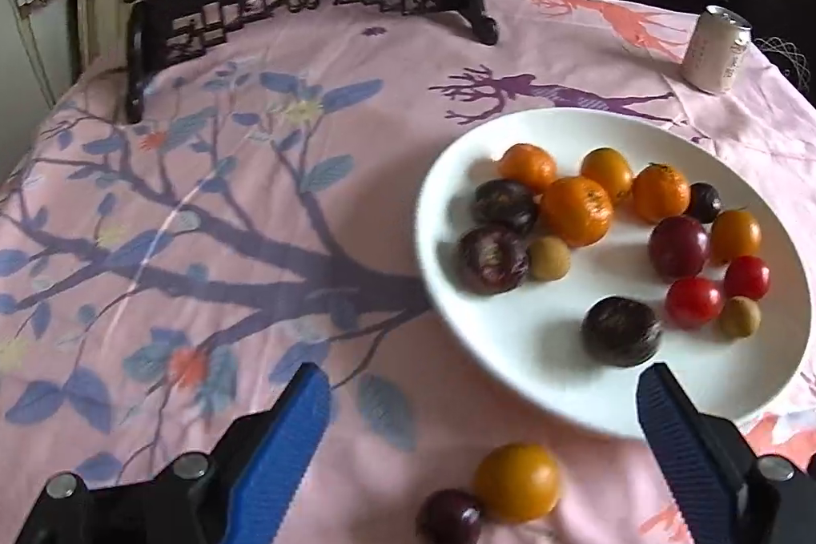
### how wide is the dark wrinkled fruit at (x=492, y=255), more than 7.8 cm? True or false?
False.

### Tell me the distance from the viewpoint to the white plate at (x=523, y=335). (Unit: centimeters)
25.5 cm.

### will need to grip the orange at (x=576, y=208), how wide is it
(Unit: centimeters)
Close to 4.2 cm.

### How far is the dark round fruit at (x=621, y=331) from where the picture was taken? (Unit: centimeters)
Maybe 24.0 cm.

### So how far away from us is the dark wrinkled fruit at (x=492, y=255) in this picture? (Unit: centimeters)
That's 26.3 cm.

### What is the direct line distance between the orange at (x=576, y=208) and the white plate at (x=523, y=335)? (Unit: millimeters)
Best guess: 79 mm.

